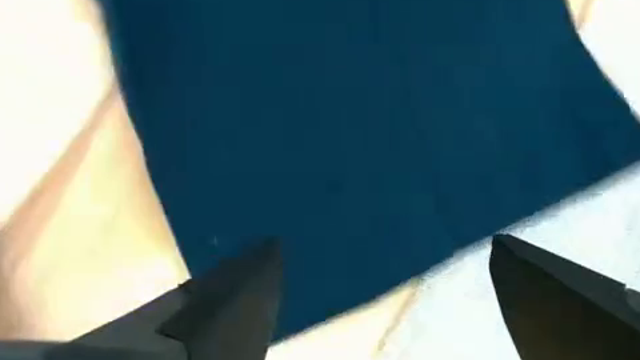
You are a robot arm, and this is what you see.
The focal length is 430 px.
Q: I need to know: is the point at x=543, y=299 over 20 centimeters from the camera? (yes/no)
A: No
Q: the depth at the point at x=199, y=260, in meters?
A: Roughly 0.176 meters.
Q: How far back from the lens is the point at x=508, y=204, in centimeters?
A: Maybe 23.3 centimeters.
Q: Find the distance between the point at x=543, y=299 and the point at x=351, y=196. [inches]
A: It comes to 4.9 inches.
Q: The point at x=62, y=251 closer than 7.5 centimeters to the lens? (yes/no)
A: No
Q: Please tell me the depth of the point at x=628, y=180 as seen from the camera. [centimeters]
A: Somewhere near 27.2 centimeters.
